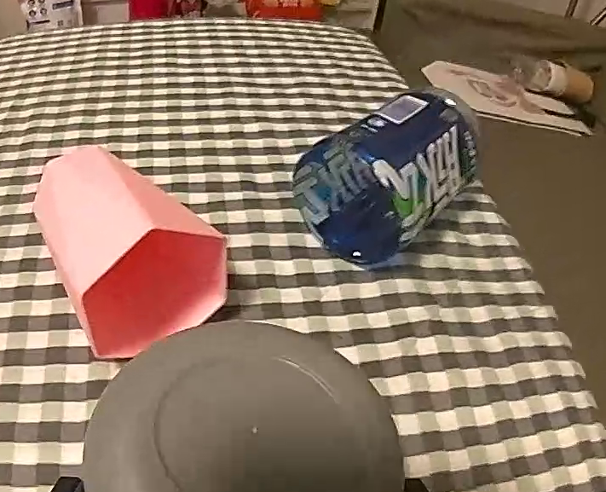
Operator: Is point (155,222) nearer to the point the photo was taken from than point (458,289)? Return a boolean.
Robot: true
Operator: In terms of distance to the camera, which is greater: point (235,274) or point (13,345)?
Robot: point (235,274)
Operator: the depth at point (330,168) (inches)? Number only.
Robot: 10.0
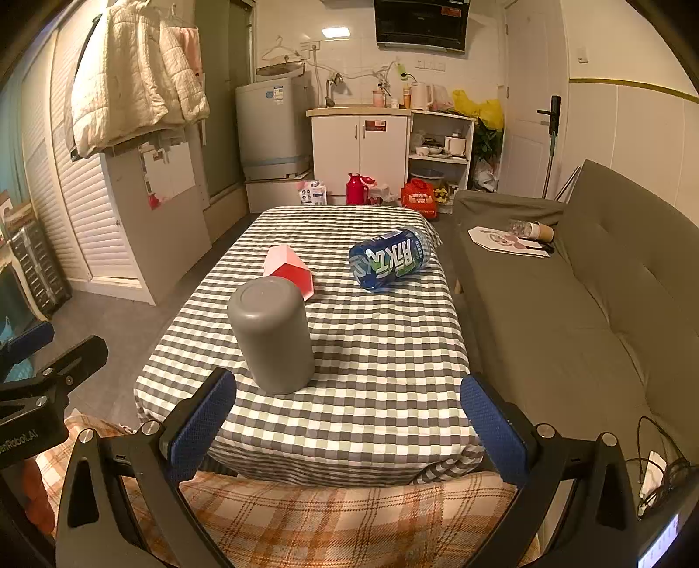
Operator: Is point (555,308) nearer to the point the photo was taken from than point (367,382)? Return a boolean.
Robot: false
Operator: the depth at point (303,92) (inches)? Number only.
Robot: 65.8
